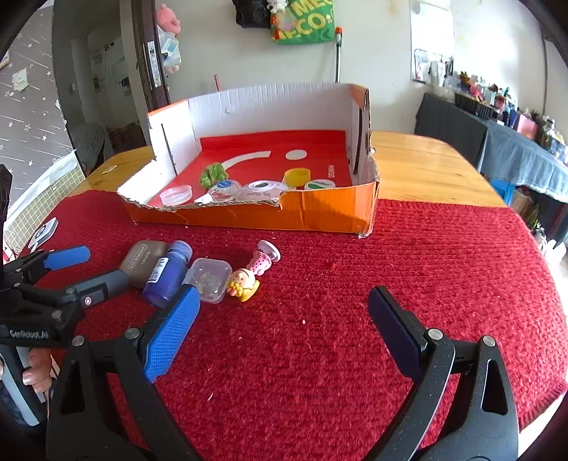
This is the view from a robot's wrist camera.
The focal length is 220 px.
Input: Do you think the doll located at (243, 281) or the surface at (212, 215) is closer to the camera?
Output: doll located at (243, 281)
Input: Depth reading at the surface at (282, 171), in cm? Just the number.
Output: 28.7
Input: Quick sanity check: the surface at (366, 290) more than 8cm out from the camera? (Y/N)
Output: Y
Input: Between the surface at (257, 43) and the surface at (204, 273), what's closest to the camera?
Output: surface at (204, 273)
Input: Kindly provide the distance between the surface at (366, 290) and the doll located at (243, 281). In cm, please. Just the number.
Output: 8.8
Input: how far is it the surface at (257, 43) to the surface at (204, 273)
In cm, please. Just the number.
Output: 137.2
